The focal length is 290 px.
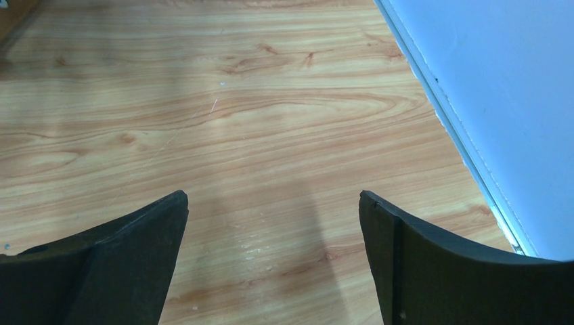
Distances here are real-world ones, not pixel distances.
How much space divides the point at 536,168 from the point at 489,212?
8.7 centimetres

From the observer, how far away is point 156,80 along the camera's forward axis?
0.23 metres

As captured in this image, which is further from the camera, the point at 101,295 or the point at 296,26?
the point at 296,26

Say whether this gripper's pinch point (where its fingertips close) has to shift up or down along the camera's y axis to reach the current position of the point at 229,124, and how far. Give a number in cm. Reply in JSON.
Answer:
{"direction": "up", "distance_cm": 4.7}

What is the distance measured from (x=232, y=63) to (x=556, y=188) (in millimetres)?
308

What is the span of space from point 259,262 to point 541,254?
27.9cm

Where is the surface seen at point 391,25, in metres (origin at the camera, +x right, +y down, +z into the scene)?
(0.128, -0.161, 0.344)

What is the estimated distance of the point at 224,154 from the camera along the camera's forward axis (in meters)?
0.21

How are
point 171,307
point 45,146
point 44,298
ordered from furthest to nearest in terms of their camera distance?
point 45,146, point 171,307, point 44,298

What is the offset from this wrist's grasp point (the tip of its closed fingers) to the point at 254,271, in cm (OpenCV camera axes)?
(-1.3, 5.0, 3.2)

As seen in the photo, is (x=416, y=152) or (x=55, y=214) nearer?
(x=55, y=214)

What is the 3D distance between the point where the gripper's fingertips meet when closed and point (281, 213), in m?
0.05

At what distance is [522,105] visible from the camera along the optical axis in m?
0.27

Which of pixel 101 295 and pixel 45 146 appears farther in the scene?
pixel 45 146

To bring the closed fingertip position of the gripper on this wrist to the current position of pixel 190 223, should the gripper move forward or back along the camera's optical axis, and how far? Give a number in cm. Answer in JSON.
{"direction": "forward", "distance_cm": 3.7}

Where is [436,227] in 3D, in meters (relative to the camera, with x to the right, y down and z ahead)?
(0.051, 0.023, 0.097)

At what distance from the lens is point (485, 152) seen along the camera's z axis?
0.31 meters

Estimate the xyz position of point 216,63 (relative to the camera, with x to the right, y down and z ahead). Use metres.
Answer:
(-0.057, -0.081, 0.243)

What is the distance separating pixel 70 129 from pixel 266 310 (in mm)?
176

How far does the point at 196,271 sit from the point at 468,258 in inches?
5.96

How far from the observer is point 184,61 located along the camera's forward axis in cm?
23.7

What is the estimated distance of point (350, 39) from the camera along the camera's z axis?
286 mm

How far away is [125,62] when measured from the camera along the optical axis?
0.741 ft

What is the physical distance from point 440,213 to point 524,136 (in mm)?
136

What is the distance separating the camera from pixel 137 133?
0.20 m

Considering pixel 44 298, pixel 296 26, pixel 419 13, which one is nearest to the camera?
pixel 44 298

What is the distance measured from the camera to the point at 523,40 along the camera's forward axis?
0.855 feet
